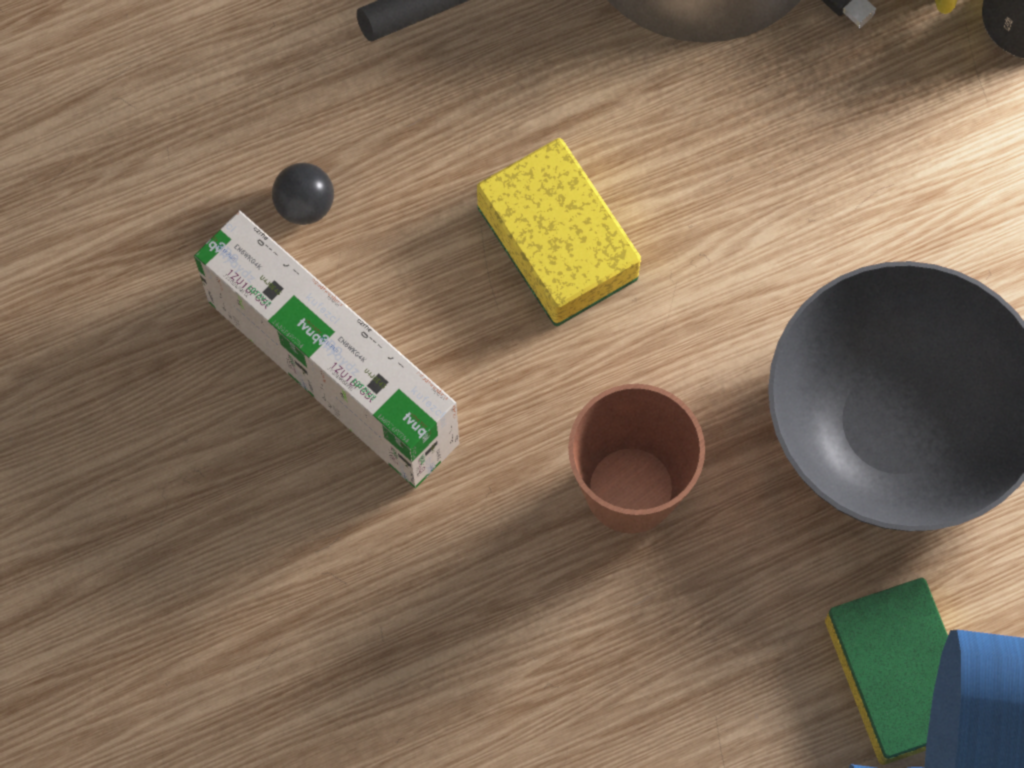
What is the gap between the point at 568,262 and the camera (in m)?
1.692

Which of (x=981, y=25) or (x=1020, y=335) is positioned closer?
(x=1020, y=335)

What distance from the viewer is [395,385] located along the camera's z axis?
5.305ft

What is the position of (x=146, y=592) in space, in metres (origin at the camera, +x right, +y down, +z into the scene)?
(-0.225, 0.128, 1.668)

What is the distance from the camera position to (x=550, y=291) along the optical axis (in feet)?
5.533

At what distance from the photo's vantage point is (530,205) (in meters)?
1.704

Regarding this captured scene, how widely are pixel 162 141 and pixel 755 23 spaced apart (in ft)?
1.293

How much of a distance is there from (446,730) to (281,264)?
300mm

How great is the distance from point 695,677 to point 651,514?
4.70 inches

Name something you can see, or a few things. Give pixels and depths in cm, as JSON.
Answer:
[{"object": "ball", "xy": [302, 193], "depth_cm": 170.8}, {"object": "sponge", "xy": [891, 663], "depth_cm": 162.4}]

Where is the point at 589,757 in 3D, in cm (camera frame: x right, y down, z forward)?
(4.7, 22.6, 163.5)

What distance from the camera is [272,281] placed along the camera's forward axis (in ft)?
5.373

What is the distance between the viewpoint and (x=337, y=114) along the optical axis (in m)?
1.766

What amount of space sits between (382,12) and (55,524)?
0.376 m

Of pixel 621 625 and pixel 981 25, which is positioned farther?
pixel 981 25

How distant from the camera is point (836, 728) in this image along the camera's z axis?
1640 mm

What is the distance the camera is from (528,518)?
1682 millimetres
